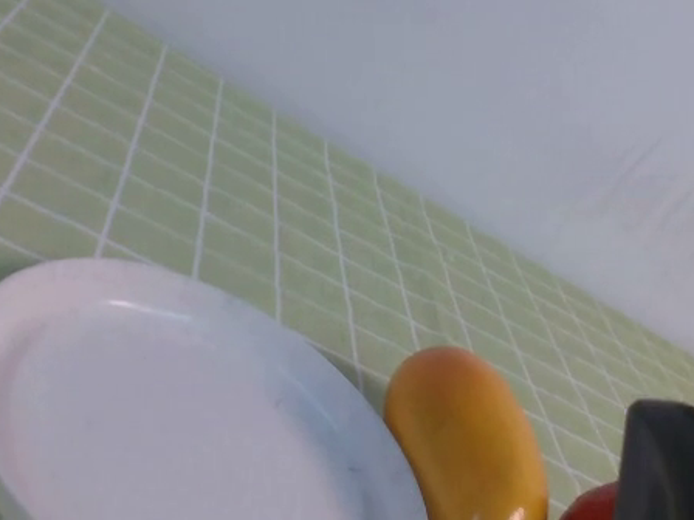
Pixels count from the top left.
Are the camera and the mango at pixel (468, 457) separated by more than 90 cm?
nope

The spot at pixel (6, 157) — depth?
Around 45.5 cm.

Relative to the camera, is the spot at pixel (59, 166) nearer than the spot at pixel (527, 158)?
yep

